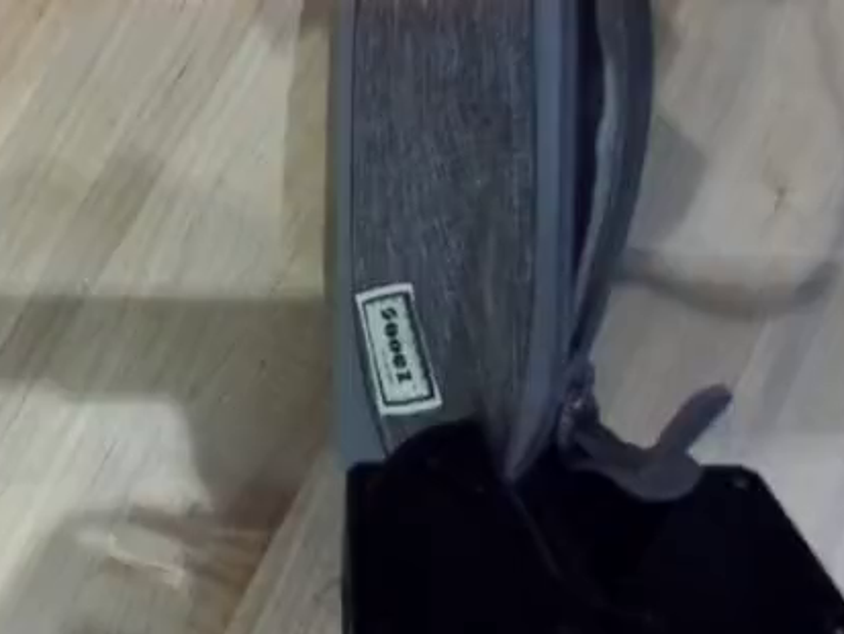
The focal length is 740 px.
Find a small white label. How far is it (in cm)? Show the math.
Pixel: (407, 395)
Opposite edges: (380, 287), (411, 412)
Size in pixels = sqrt((411 - 380)^2 + (412 - 287)^2) = 129 px
Actual size: about 3.4 cm
Depth = focal length * actual size / size in pixels = 740 * 3.4 / 129 = 19.5 cm
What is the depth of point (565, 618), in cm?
12.1
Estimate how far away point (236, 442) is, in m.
0.248
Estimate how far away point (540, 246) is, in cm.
17.2
